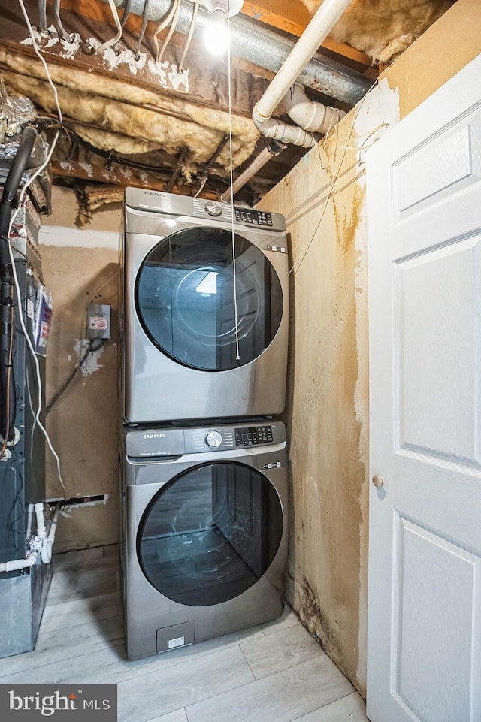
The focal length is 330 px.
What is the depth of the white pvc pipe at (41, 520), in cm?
144.4
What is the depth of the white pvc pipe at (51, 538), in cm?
149.9
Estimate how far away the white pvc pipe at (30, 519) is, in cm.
141.5
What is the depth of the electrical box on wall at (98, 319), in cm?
204.3
